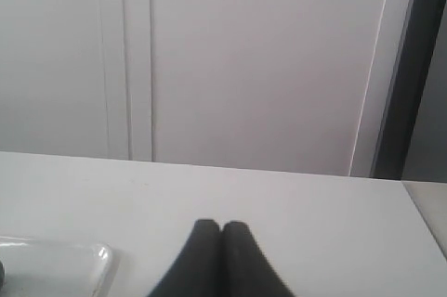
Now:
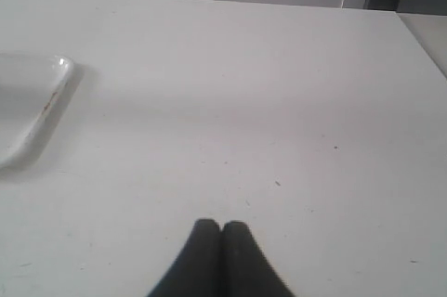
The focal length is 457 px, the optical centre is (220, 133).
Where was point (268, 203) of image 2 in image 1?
out of view
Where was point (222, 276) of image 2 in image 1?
on the gripper
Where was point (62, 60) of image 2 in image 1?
[102, 250]
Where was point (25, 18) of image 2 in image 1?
[70, 194]
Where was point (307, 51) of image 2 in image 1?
[318, 230]
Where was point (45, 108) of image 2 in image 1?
out of view
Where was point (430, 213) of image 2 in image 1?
out of view
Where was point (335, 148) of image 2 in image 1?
out of view
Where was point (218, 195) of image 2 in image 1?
out of view
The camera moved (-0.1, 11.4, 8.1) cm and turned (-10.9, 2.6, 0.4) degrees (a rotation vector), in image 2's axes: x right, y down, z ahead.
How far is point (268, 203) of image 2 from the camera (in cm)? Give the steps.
Same point in image 1: out of view, so can't triangulate
Depth by eye ≈ 35.3 cm
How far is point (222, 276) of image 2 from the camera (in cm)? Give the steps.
Same point in image 1: it moves with the camera, so can't triangulate
Depth by eye ≈ 9.4 cm
